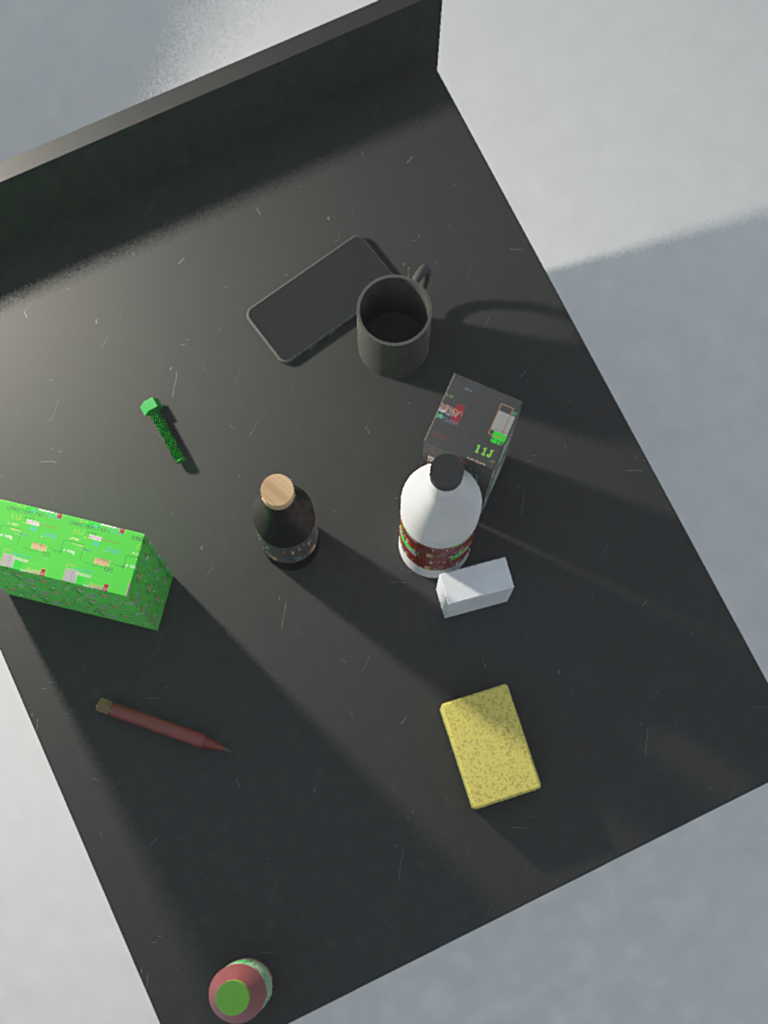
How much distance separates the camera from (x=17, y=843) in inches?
93.79

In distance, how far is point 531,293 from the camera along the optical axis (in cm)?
168.4

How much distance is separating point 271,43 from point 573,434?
135.3 centimetres

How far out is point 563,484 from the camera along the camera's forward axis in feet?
5.362

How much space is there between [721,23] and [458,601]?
1.618 m

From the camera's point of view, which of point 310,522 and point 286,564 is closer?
point 310,522

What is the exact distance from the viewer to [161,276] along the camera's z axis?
1687mm

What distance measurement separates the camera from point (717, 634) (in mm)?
1598

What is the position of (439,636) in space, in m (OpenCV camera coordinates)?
(0.058, 0.130, 1.596)

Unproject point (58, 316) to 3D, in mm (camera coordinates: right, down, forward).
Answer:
(-358, -215, 1676)

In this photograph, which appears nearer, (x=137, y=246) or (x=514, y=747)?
(x=514, y=747)

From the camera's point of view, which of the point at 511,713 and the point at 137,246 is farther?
the point at 137,246

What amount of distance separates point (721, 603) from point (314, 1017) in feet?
3.570

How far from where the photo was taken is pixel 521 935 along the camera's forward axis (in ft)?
7.721

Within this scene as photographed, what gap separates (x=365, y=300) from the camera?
1595 millimetres

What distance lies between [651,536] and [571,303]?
104.2 cm

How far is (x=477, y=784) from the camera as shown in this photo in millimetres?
1526
